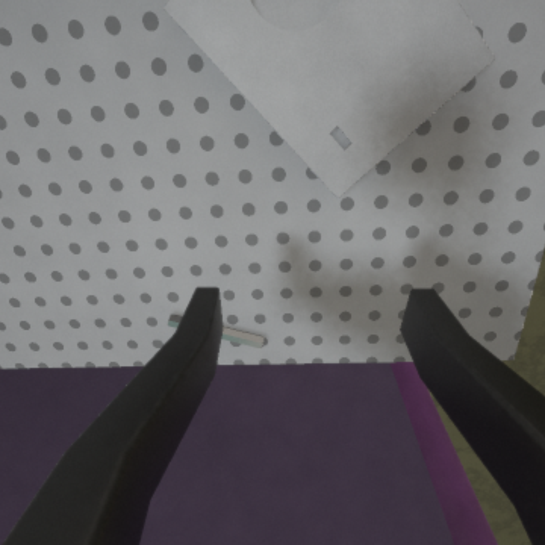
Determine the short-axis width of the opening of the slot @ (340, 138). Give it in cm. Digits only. 0.4
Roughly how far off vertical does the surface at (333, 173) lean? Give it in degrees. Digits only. 90
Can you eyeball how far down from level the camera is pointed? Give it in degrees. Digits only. 64
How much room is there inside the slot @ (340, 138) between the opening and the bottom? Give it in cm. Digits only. 0.4
